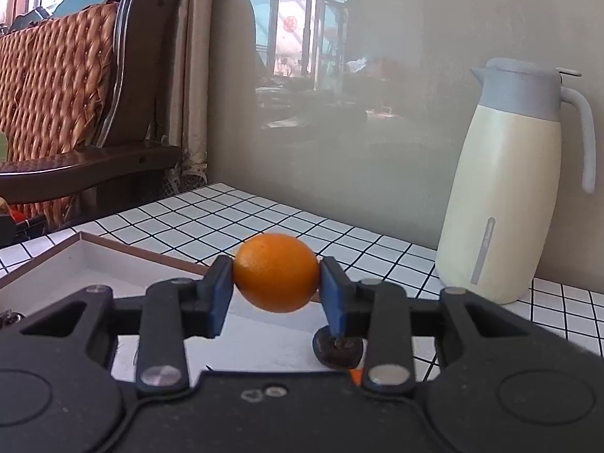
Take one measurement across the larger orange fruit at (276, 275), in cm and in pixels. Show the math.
Real span ≈ 2.9 cm
Endpoints: (276, 233), (276, 312)
Span in pixels = 312 - 233 = 79 px
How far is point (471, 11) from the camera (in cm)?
46.2
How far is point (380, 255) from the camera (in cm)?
50.0
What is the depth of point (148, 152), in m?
0.67
